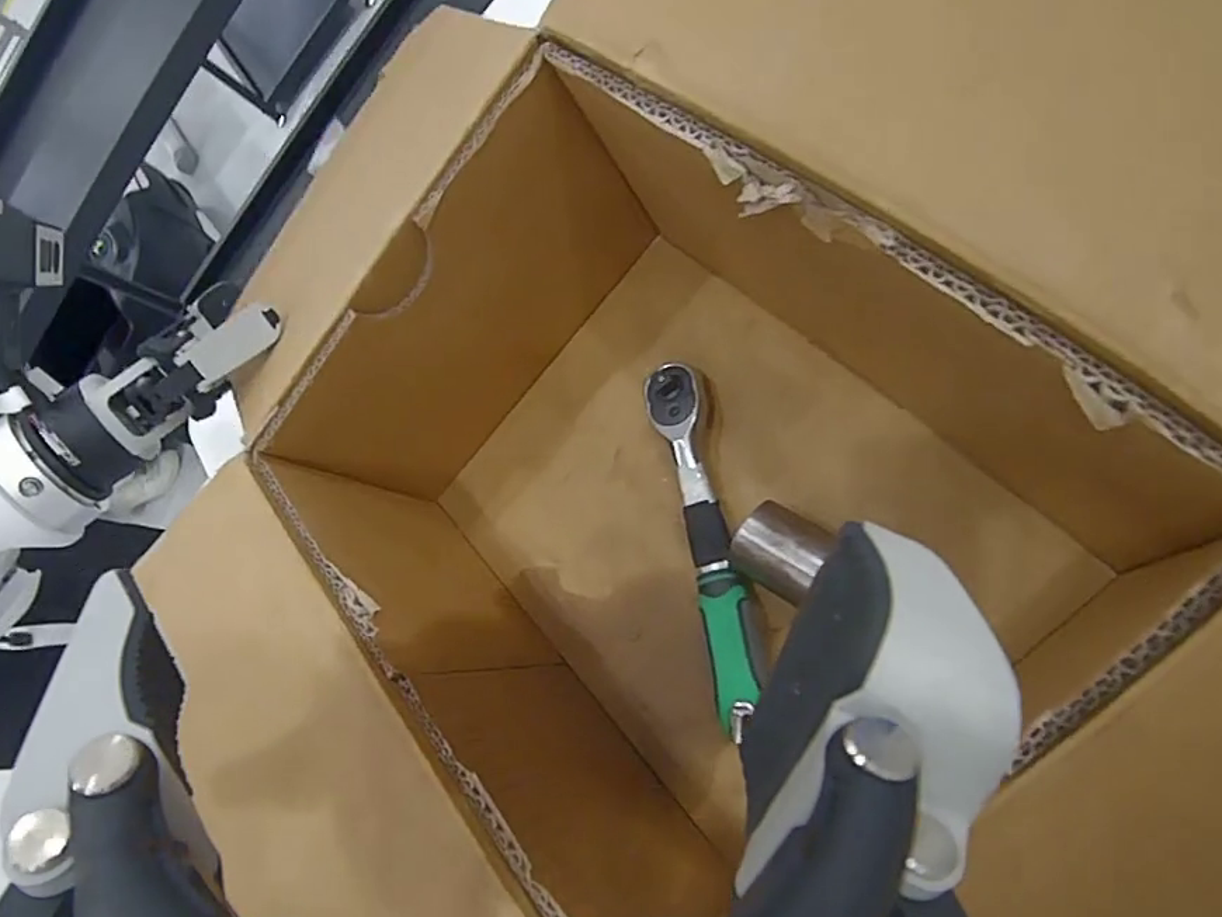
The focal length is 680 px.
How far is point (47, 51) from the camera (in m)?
0.707
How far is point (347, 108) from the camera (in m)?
0.908
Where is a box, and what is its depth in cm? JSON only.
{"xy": [993, 117], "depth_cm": 17.3}
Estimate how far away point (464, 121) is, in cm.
28.5
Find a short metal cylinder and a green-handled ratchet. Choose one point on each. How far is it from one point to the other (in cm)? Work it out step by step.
Short metal cylinder: at (781, 549), depth ~ 31.3 cm
Green-handled ratchet: at (674, 391), depth ~ 37.1 cm
Offset across the image ~ 9.0 cm
Depth offset = 37.1 - 31.3 = 5.8 cm
Total distance = sqrt(offset across the image**2 + depth offset**2) = sqrt(9.0**2 + 5.8**2) = 10.7 cm
